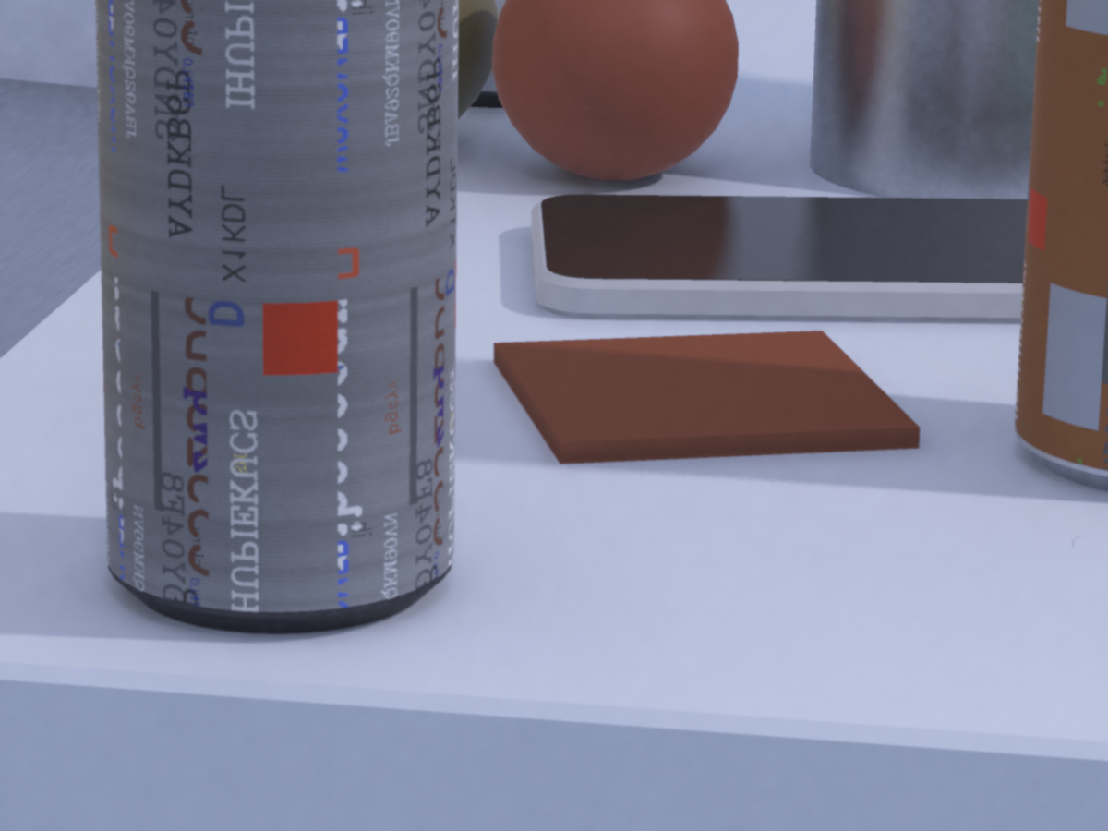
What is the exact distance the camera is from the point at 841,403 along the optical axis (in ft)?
2.05

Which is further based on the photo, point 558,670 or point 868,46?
point 868,46

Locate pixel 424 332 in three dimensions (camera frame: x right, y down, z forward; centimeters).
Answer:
(-1.9, -1.2, 51.3)

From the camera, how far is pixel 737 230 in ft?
2.39

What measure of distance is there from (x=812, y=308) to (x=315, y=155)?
8.45 inches

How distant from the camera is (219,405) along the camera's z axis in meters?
0.50

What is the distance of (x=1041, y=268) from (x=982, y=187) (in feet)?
0.66

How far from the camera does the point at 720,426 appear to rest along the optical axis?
1.999 feet

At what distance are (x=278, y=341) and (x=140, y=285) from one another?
2.3cm

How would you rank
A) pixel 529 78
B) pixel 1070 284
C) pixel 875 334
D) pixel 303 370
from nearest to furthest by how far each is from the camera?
pixel 303 370 < pixel 1070 284 < pixel 875 334 < pixel 529 78

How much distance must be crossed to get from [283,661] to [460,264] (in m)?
0.23

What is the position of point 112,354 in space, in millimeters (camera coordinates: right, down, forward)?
(-65, -9, 516)

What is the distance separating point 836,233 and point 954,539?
0.17 meters

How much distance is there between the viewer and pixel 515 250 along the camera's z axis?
0.74m

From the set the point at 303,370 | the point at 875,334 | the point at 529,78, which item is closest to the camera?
the point at 303,370

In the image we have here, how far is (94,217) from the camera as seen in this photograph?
3600mm

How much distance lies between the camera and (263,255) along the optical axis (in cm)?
49.7

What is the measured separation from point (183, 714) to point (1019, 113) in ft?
1.12

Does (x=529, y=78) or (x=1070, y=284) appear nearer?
(x=1070, y=284)

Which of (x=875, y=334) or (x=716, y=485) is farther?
(x=875, y=334)

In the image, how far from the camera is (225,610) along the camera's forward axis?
1.683ft

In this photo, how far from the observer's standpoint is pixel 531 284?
0.72 meters

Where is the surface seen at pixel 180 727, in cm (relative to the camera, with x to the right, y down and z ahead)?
(-5.4, 4.5, 50.1)
